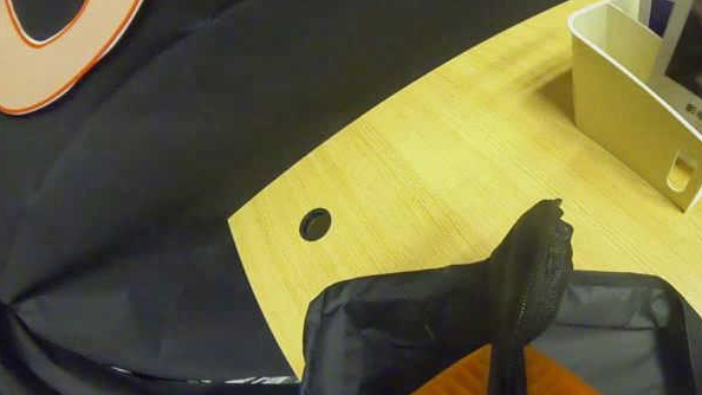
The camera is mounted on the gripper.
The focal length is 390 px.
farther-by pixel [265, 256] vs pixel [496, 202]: 13 cm.
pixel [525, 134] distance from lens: 48 cm.
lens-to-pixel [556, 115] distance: 48 cm.
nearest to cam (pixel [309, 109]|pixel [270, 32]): Pixel [270, 32].
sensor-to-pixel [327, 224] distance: 56 cm.
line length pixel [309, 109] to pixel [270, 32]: 16 cm.
